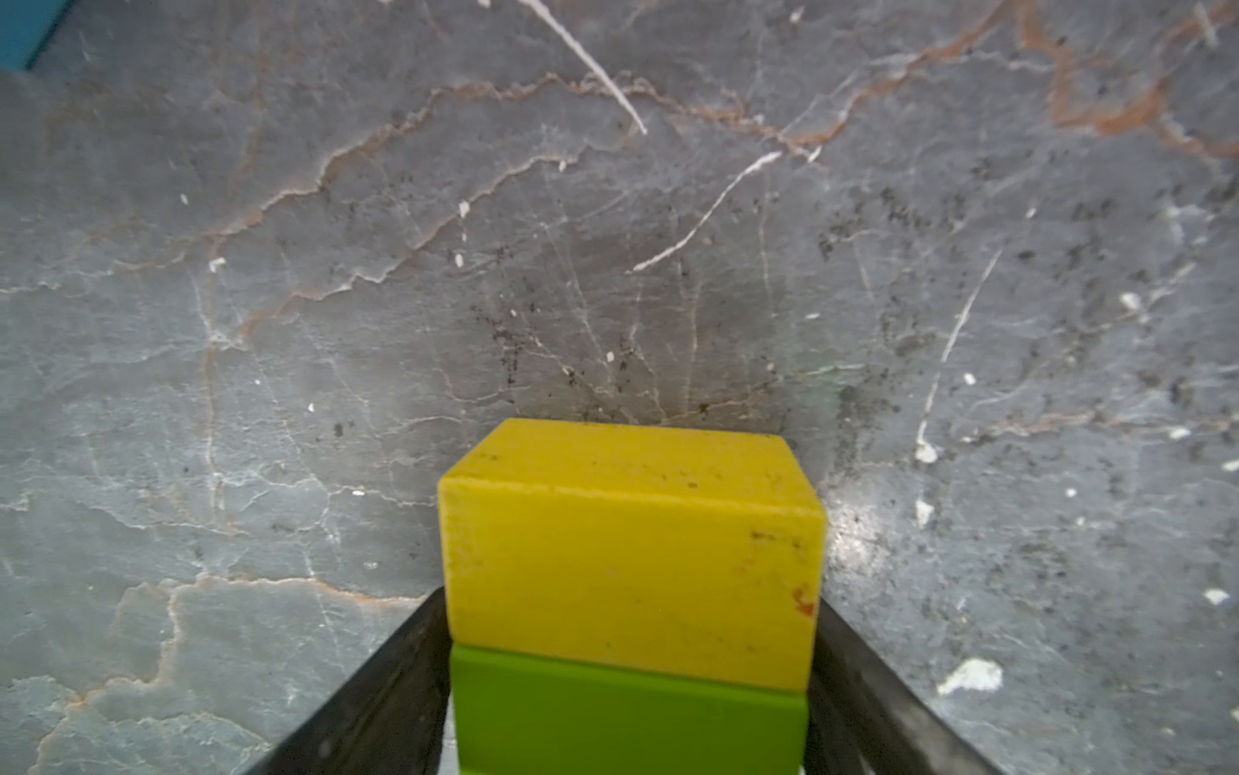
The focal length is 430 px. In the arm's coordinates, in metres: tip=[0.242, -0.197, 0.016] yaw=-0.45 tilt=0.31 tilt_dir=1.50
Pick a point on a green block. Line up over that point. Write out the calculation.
Green block: at (626, 711)
Spot straight below the gripper: (618, 614)
Offset right in the image ≈ 0.004 m
Offset up in the image ≈ 0.003 m
Image right, in the arm's axes = (cos(yaw), sin(yaw)) = (cos(-0.45), sin(-0.45)) = (0.900, -0.435)
Image up, in the arm's axes = (-sin(yaw), cos(yaw)) = (0.435, 0.900)
Move = offset right × image right + offset up × image up = 0.004 × (0.900, -0.435) + 0.003 × (0.435, 0.900) = (0.005, 0.001) m
Goal = tip + move = (0.242, -0.197) + (0.005, 0.001) = (0.247, -0.196) m
Length of the move = √(0.005² + 0.001²) = 0.005 m
Lined up before moving (within 0.02 m)? 0.005 < 0.02, so yes
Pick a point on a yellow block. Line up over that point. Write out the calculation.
Yellow block: at (630, 537)
Spot straight below the gripper: (618, 614)
Offset right in the image ≈ 0.004 m
Offset up in the image ≈ 0.032 m
Image right, in the arm's axes = (cos(yaw), sin(yaw)) = (cos(-0.45), sin(-0.45)) = (0.900, -0.435)
Image up, in the arm's axes = (-sin(yaw), cos(yaw)) = (0.435, 0.900)
Move = offset right × image right + offset up × image up = 0.004 × (0.900, -0.435) + 0.032 × (0.435, 0.900) = (0.018, 0.027) m
Goal = tip + move = (0.242, -0.197) + (0.018, 0.027) = (0.260, -0.170) m
Length of the move = √(0.018² + 0.027²) = 0.032 m
Lined up before moving (within 0.02 m)? 0.032 ≥ 0.02, so no
